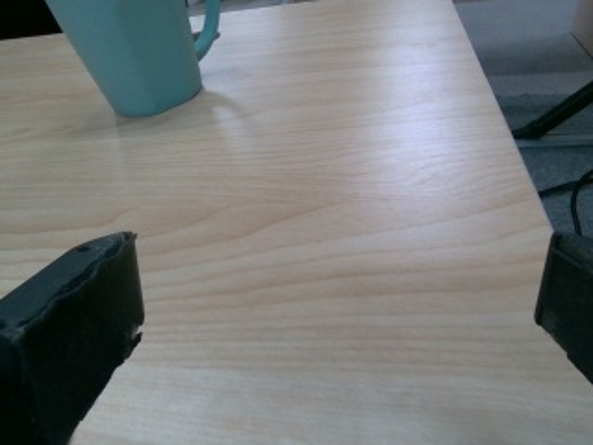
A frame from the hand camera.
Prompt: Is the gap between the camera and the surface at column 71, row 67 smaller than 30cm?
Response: No

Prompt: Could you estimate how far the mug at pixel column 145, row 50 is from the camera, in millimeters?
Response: 264mm

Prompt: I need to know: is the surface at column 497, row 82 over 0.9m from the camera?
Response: Yes

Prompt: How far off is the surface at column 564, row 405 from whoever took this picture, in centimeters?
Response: 11.4cm

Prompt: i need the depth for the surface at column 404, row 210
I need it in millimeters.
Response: 182mm

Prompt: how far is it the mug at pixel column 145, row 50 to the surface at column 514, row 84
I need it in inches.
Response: 63.1in

